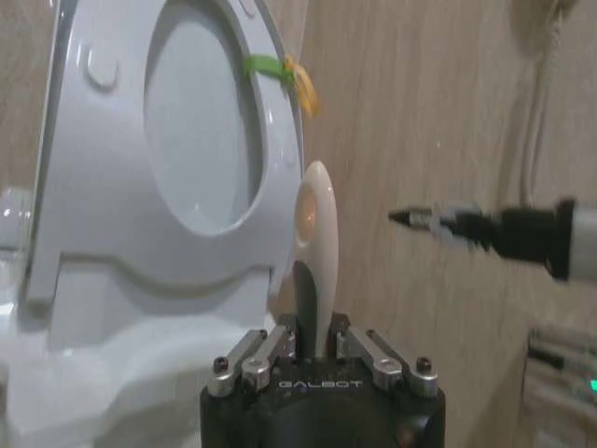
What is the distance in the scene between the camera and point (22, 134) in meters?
0.562

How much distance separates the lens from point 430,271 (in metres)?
0.700

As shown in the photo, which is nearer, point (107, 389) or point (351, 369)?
point (351, 369)

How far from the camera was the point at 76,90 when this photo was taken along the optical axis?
0.315 meters

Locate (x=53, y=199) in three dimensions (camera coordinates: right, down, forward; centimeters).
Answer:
(-25.7, -2.3, 31.2)

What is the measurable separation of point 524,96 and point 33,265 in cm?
84.0

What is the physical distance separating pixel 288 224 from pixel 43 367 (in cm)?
35.6

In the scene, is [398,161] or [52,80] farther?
[398,161]

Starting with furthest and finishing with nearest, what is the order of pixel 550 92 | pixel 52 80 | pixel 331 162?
pixel 331 162, pixel 550 92, pixel 52 80

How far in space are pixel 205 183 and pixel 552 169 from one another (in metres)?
0.663

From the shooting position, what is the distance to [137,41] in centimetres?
37.1

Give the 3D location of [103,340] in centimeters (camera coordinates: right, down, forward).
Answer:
(-25.0, 10.5, 37.9)

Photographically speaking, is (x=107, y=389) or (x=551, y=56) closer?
(x=107, y=389)

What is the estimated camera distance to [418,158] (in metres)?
0.742

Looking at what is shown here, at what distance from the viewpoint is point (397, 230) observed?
76.1 centimetres

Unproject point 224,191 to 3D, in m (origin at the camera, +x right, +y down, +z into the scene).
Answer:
(-0.132, -0.047, 0.518)

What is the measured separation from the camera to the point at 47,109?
0.982 ft

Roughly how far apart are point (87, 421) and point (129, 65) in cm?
30.6

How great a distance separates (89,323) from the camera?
36.6 centimetres

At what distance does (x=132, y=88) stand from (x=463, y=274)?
660mm

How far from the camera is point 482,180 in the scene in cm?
66.2

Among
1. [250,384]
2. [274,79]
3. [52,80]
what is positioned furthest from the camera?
[274,79]

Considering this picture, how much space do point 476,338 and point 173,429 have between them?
1.931ft
